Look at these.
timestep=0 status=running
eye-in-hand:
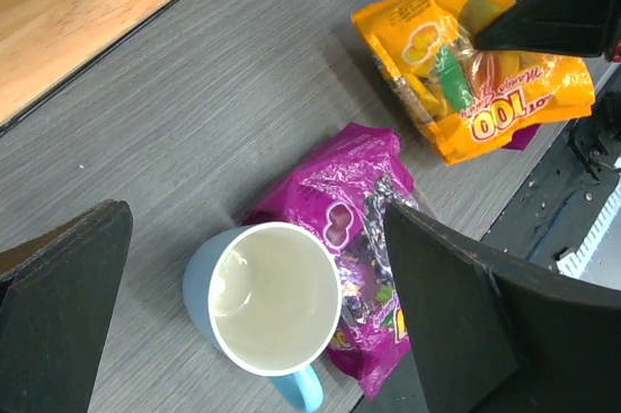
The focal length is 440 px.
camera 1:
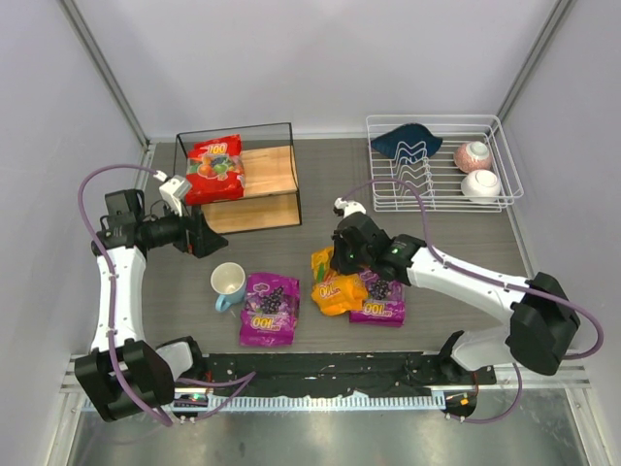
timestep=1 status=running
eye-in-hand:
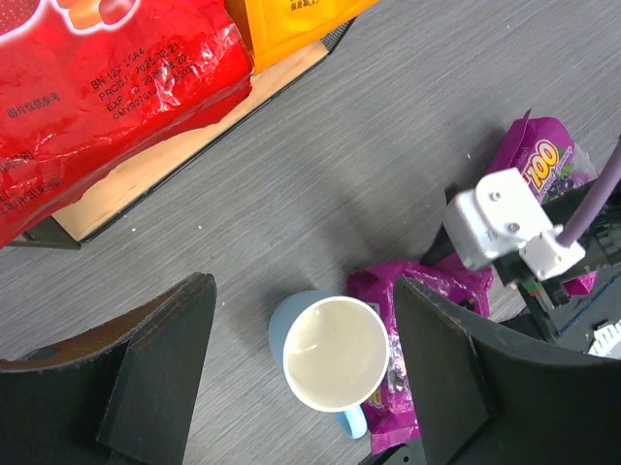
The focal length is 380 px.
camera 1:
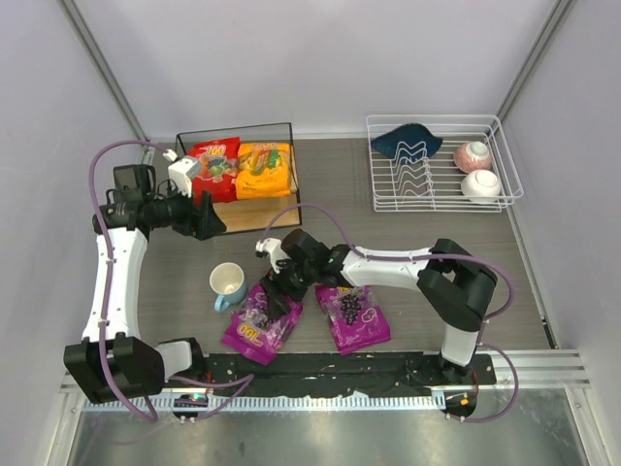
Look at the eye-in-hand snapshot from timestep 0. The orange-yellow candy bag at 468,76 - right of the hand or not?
Yes
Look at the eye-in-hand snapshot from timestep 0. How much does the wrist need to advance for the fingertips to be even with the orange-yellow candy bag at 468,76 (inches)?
Around 7.2 inches to go.
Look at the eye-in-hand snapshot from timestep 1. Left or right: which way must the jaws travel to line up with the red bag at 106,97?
Pretty sure it's left.
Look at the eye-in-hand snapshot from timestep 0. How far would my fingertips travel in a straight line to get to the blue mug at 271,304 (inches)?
6.9 inches away.
